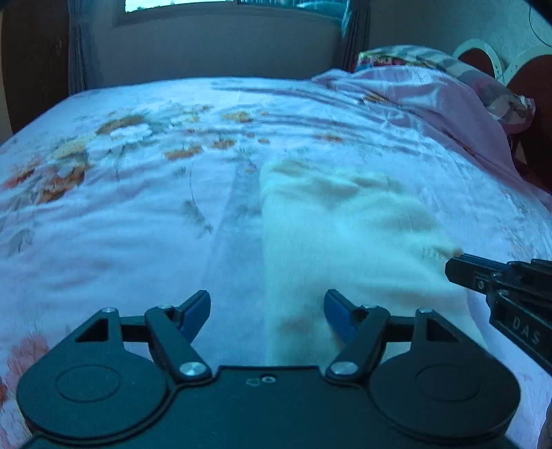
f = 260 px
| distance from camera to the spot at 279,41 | 1.371 m |
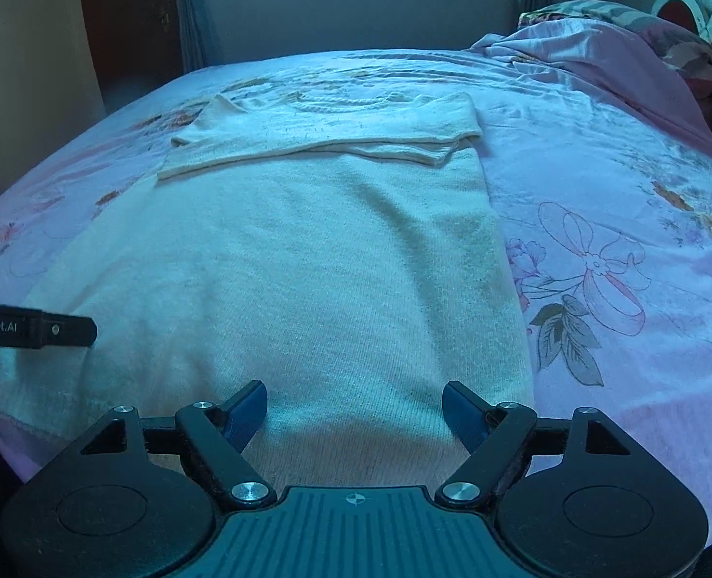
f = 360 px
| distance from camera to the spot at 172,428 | 0.079 m |
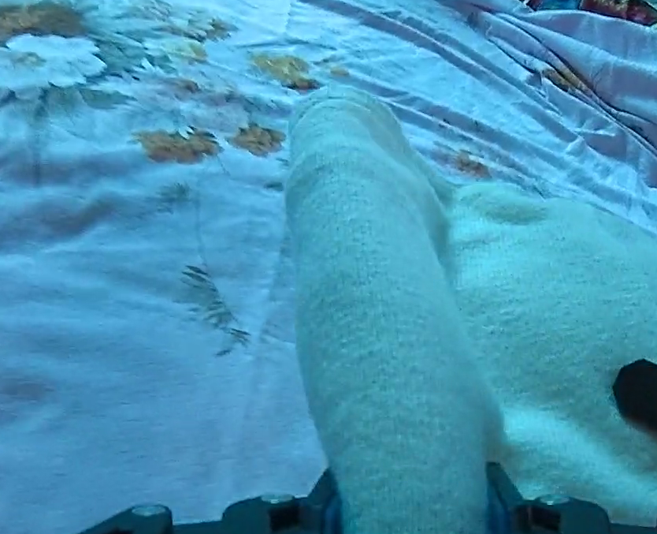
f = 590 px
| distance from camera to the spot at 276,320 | 0.309 m |
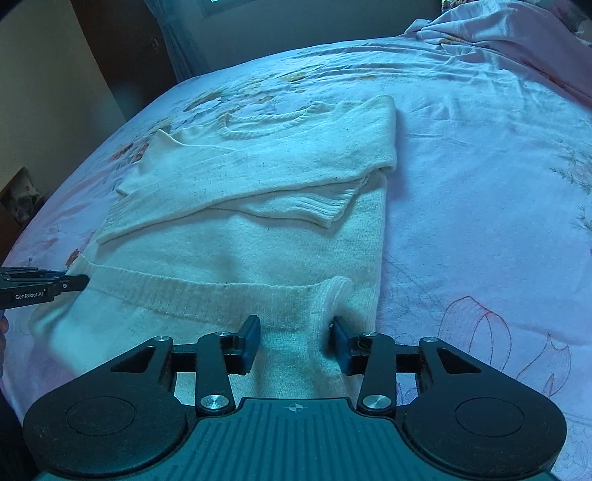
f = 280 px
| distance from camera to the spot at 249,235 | 0.221 m |
